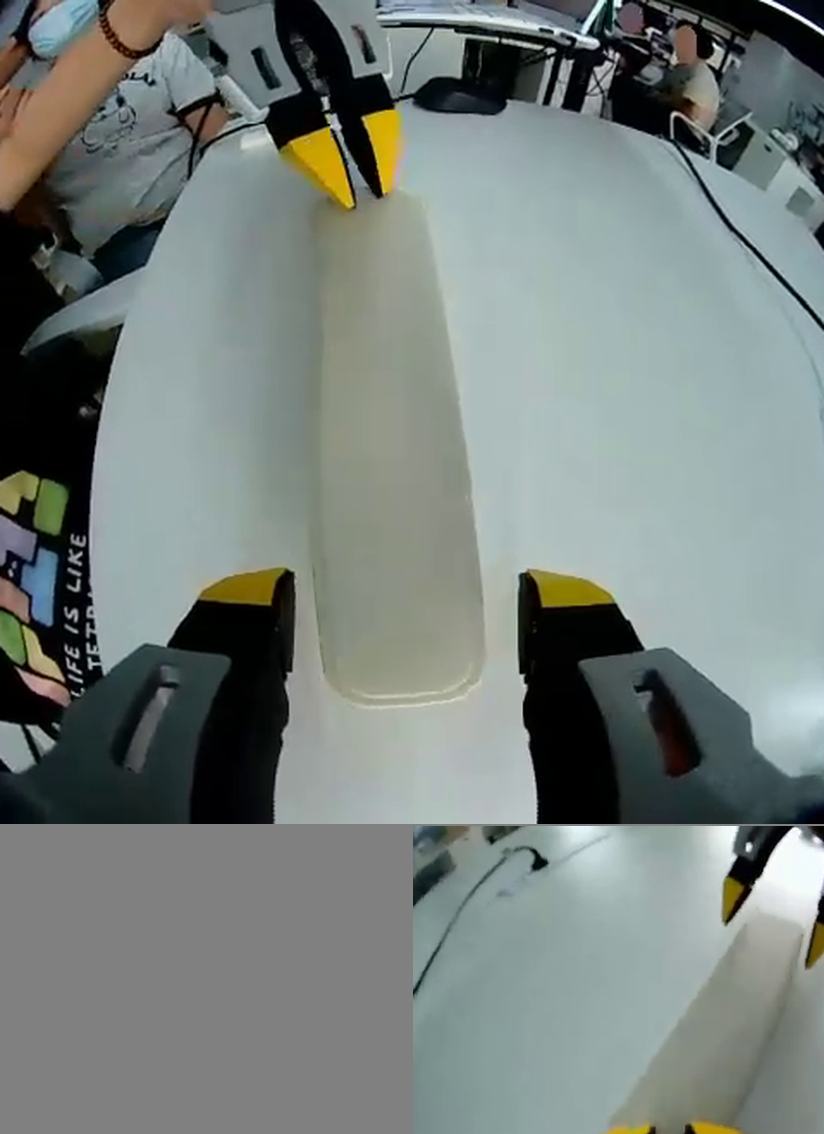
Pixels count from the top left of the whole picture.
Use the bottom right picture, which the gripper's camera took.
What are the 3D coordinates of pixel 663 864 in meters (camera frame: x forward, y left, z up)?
(0.365, -0.063, 0.186)

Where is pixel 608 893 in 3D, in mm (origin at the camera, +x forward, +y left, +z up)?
(326, 17, 116)

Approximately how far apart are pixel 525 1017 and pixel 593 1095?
10.1 cm

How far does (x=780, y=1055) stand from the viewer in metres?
0.150

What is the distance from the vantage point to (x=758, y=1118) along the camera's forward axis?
0.127 metres

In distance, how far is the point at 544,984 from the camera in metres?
0.241

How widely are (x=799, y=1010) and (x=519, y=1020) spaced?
0.250 metres

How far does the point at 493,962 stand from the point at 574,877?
0.624 ft

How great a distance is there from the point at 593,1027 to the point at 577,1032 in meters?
0.014

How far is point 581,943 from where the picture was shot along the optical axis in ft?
0.877

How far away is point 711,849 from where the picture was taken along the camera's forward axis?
39.2 cm

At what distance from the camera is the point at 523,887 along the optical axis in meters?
0.407

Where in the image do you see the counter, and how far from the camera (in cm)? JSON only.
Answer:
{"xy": [522, 1006], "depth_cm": 23.0}

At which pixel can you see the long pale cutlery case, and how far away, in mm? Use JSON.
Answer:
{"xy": [732, 1018], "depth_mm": 134}

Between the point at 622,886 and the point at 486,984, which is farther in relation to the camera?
the point at 622,886

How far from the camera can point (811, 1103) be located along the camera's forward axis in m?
0.121

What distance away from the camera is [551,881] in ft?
1.290

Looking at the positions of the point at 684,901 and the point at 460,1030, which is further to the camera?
the point at 684,901
